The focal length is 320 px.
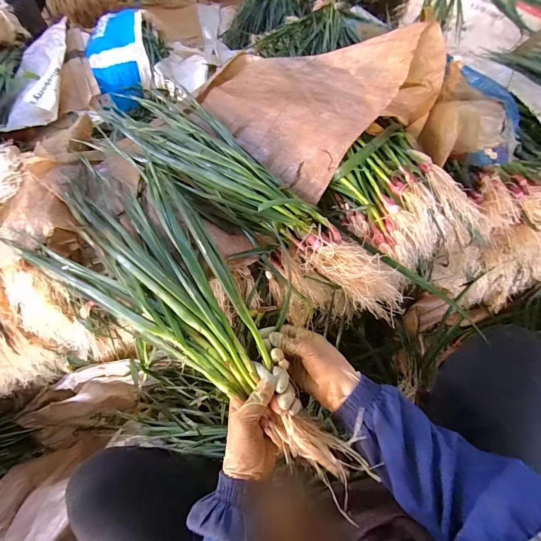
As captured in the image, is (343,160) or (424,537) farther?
(343,160)

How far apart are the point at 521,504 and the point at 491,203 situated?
1.534ft

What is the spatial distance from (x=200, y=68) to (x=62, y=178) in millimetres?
711

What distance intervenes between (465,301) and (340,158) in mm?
579

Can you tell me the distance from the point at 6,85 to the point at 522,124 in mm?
1451

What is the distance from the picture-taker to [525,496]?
30.2cm

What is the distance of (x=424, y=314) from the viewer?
2.220ft

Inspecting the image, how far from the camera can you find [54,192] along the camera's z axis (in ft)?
2.081

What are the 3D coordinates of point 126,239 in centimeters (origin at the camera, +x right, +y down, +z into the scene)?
(-24.6, -5.3, 54.9)

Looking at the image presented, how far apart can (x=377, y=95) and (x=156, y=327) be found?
1.755ft

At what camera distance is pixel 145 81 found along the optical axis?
107.9cm

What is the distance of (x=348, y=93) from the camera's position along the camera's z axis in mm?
607

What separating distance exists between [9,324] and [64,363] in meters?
0.145

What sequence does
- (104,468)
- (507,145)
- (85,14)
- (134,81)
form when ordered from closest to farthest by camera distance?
(104,468), (507,145), (134,81), (85,14)

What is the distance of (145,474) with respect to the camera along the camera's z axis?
1.427 feet

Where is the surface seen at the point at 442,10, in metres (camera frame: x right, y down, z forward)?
(0.680, -1.027, 1.269)

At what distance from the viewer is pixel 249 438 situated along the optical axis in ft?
1.184

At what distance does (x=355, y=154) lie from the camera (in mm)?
542

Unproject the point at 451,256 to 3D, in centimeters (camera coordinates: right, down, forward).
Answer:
(32.3, -2.5, 57.3)

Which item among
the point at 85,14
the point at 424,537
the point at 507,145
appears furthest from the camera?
the point at 85,14

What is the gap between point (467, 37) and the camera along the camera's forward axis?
47.27 inches

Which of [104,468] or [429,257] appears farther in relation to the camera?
[429,257]

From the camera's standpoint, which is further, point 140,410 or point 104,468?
point 140,410
